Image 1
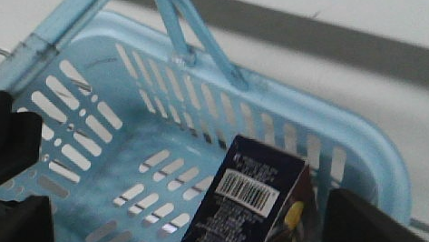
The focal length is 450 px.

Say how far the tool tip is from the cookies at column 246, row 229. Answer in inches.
4.4 inches
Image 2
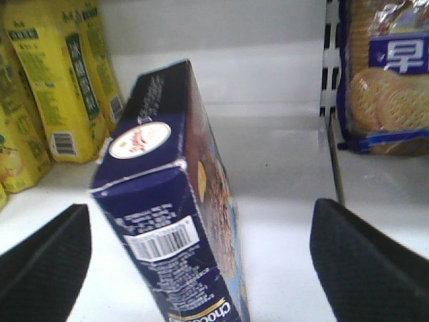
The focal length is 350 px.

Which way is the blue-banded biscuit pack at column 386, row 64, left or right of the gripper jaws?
right
